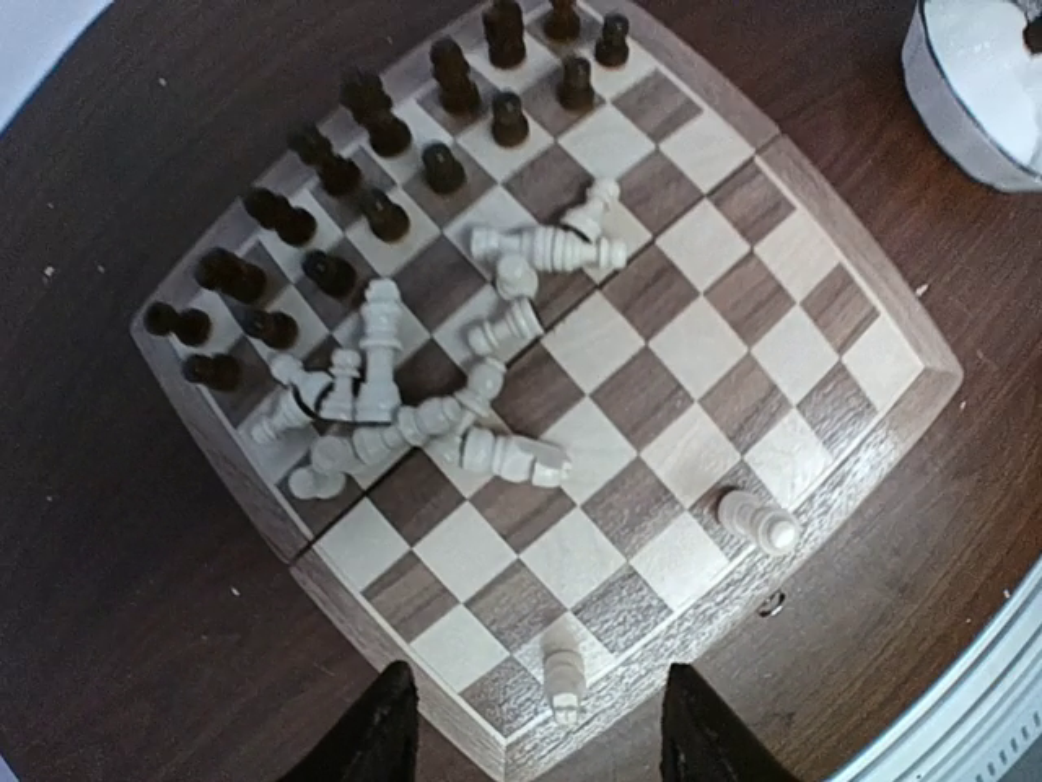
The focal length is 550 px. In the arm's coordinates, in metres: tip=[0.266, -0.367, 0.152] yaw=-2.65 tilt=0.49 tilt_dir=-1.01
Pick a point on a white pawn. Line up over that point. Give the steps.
White pawn: pixel (518, 325)
Going straight down, the gripper lands at: (551, 562)
Error right in the picture ~ -0.011 m
Error up in the picture ~ 0.089 m
Picture right, in the arm's axes = (cos(yaw), sin(yaw)) = (cos(-2.65), sin(-2.65)) = (-0.882, -0.472)
Picture up, in the arm's axes = (-sin(yaw), cos(yaw)) = (0.472, -0.882)
Move = error right * picture right + error up * picture up = -0.011 * (-0.882, -0.472) + 0.089 * (0.472, -0.882) = (0.052, -0.073) m
Goal = tip + move = (0.266, -0.367) + (0.052, -0.073) = (0.318, -0.440) m
Length of the move = sqrt(0.052**2 + (-0.073)**2) = 0.090 m
Lined up before moving (within 0.02 m)? 0.090 >= 0.02, so no
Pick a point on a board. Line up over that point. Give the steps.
Board: pixel (761, 357)
Going straight down, the gripper lands at: (551, 562)
Error right in the picture ~ 0.084 m
Error up in the picture ~ 0.081 m
Picture right, in the arm's axes = (cos(yaw), sin(yaw)) = (cos(-2.65), sin(-2.65)) = (-0.882, -0.472)
Picture up, in the arm's axes = (-sin(yaw), cos(yaw)) = (0.472, -0.882)
Move = error right * picture right + error up * picture up = 0.084 * (-0.882, -0.472) + 0.081 * (0.472, -0.882) = (-0.036, -0.111) m
Goal = tip + move = (0.266, -0.367) + (-0.036, -0.111) = (0.230, -0.478) m
Length of the move = sqrt((-0.036)**2 + (-0.111)**2) = 0.117 m
Lined up before moving (within 0.02 m)? 0.117 >= 0.02, so no
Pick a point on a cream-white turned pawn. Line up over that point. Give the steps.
Cream-white turned pawn: pixel (583, 219)
Going straight down, the gripper lands at: (551, 562)
Error right in the picture ~ 0.012 m
Error up in the picture ~ 0.129 m
Picture right, in the arm's axes = (cos(yaw), sin(yaw)) = (cos(-2.65), sin(-2.65)) = (-0.882, -0.472)
Picture up, in the arm's axes = (-sin(yaw), cos(yaw)) = (0.472, -0.882)
Move = error right * picture right + error up * picture up = 0.012 * (-0.882, -0.472) + 0.129 * (0.472, -0.882) = (0.050, -0.119) m
Goal = tip + move = (0.266, -0.367) + (0.050, -0.119) = (0.316, -0.486) m
Length of the move = sqrt(0.050**2 + (-0.119)**2) = 0.129 m
Lined up before moving (within 0.02 m)? 0.129 >= 0.02, so no
